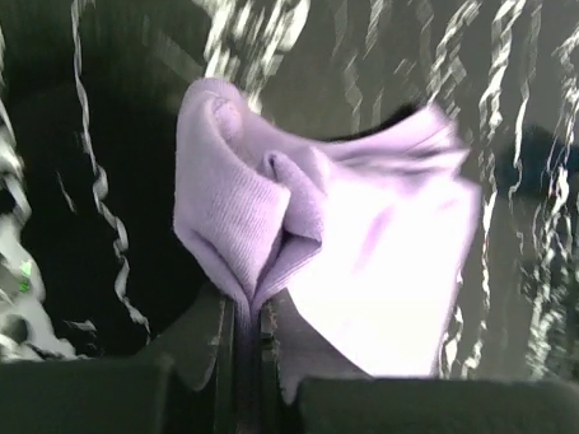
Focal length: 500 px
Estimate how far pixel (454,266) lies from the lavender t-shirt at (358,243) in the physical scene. About 13 cm.
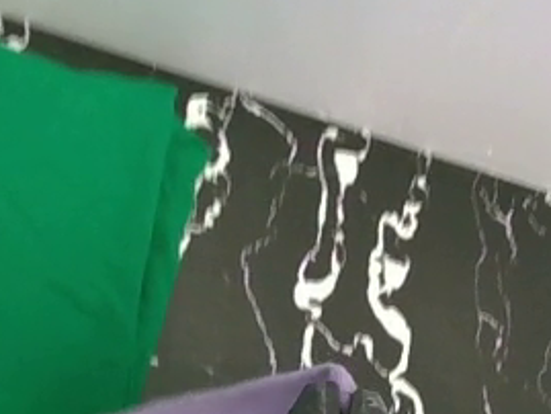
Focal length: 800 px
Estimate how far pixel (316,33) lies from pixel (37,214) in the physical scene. About 15 cm.
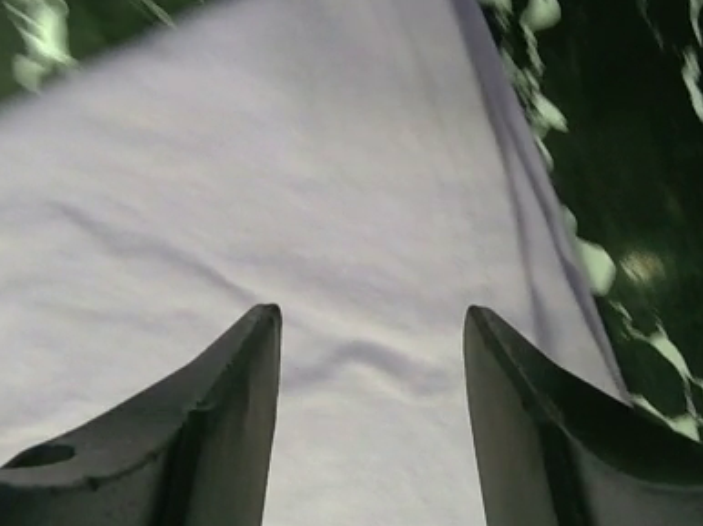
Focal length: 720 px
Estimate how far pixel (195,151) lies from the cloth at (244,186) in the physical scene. About 2 cm.
